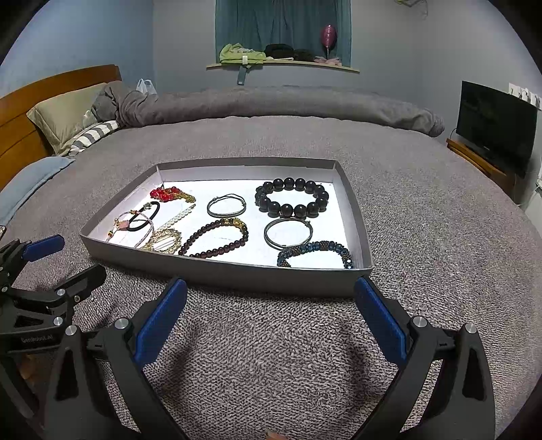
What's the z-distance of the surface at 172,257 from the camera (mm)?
Around 140 mm.
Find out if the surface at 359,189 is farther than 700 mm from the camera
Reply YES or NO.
NO.
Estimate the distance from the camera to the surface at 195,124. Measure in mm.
Around 683 mm.
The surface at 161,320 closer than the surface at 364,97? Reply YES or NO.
YES.
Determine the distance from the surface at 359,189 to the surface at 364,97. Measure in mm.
Around 681 mm.
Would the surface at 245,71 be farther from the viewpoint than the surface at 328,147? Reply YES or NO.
YES.
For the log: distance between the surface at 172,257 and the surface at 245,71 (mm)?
Around 2253 mm.
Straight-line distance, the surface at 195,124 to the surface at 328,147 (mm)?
Around 516 mm.
